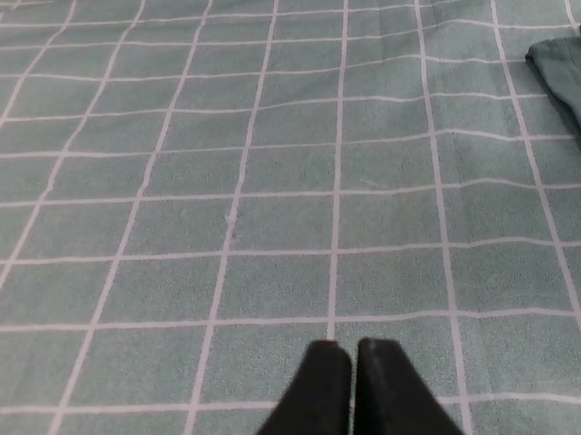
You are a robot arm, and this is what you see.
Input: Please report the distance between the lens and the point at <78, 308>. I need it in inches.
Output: Roughly 12.6 in from the viewpoint.
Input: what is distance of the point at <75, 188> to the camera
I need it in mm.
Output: Roughly 385 mm from the viewpoint.
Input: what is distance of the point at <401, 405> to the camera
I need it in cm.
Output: Close to 9.3 cm.
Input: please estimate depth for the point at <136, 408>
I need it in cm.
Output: Roughly 27.9 cm.
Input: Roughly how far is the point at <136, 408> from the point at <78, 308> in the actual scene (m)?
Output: Looks like 0.060 m.
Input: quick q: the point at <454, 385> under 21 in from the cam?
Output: yep
